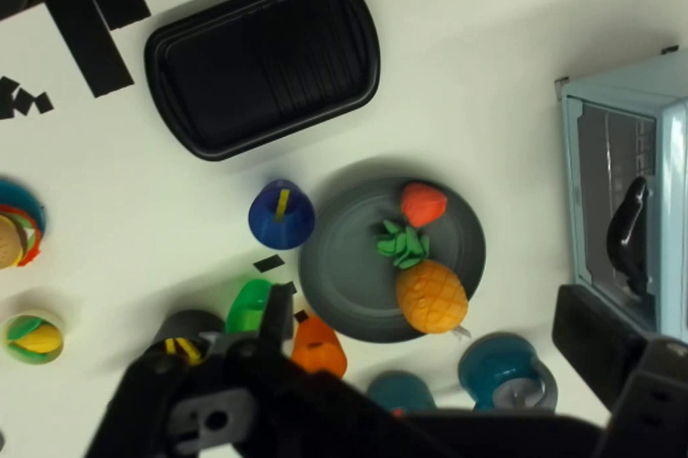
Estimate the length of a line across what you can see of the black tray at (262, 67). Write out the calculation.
Actual size ≈ 26.3 cm
Edge pixels: (157, 106), (373, 23)
Size in pixels = √((373 - 157)² + (106 - 23)²) = 231 px
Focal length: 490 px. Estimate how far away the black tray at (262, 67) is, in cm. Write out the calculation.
Distance = focal length × actual size / size in pixels = 490 × 26.3 / 231 = 55.8 cm
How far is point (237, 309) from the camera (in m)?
0.647
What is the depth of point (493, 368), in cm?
71.9
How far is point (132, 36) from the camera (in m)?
0.545
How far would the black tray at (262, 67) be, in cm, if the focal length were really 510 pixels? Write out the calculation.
Distance = focal length × actual size / size in pixels = 510 × 26.3 / 231 = 58.1 cm
